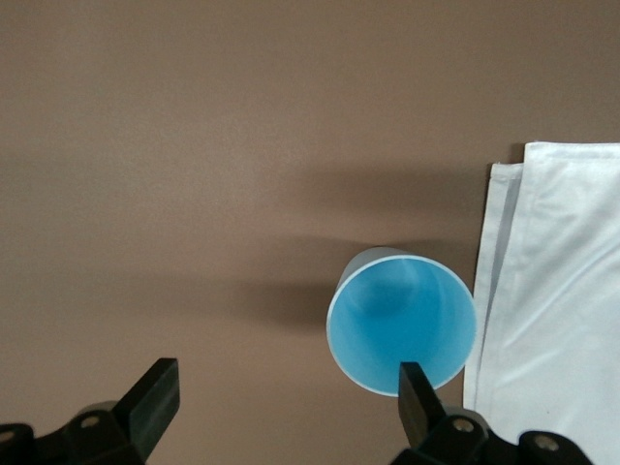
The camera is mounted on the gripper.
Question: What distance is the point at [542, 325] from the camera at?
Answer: approx. 27.1 cm

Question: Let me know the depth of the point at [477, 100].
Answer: approx. 25.3 cm

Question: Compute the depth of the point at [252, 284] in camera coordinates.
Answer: approx. 27.9 cm

